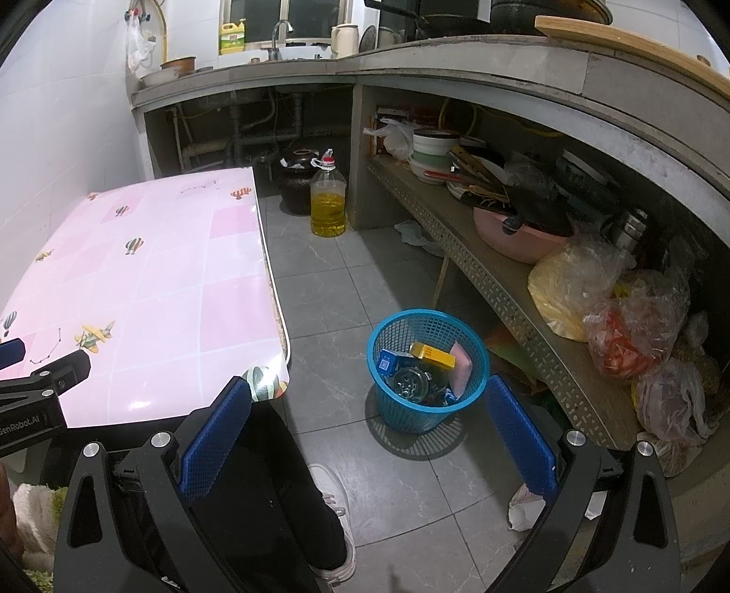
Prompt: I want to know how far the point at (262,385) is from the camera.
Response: Depth: 0.204 metres.

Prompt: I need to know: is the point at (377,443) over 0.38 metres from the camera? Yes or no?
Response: yes

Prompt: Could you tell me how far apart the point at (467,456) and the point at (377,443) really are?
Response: Around 0.224 metres, point to point.

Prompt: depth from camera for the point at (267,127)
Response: The depth is 1.327 metres.

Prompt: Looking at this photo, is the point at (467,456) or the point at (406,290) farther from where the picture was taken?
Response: The point at (406,290), by depth.

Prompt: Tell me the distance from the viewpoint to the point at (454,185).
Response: I'd estimate 0.753 metres.

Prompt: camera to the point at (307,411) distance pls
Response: About 0.675 metres.

